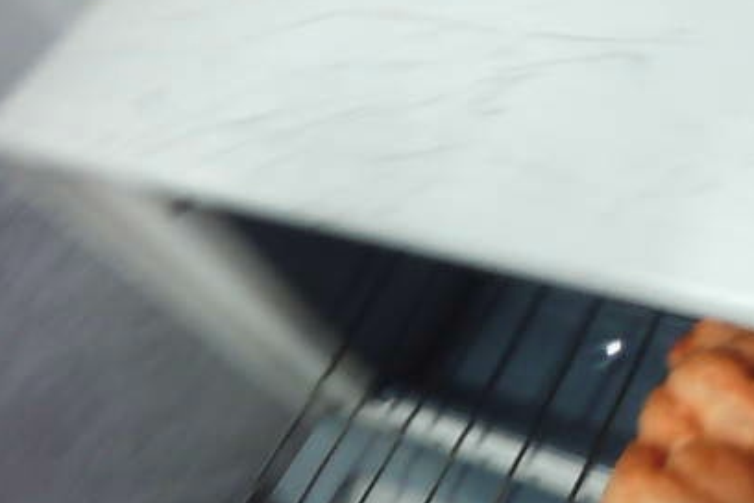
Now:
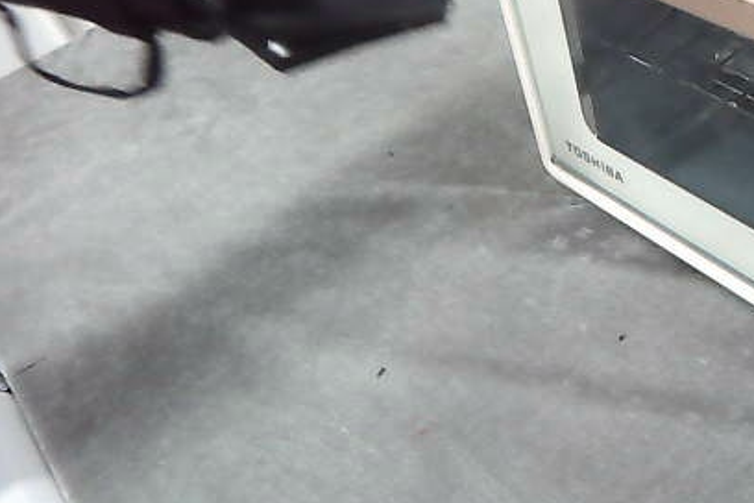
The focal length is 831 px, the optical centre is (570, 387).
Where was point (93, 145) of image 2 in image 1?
out of view
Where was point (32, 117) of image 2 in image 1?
out of view
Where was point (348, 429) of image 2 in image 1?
out of view
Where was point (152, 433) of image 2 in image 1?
out of view
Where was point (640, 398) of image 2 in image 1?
out of view
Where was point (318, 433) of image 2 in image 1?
out of view
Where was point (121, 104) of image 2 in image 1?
out of view
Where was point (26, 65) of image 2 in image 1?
out of view
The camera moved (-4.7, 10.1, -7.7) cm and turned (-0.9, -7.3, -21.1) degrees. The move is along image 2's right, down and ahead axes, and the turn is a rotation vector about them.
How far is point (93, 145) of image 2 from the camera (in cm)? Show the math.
In image 1: out of view, so can't triangulate
Estimated depth ≈ 60.6 cm
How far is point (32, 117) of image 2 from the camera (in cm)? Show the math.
In image 1: out of view, so can't triangulate
Estimated depth ≈ 64.6 cm
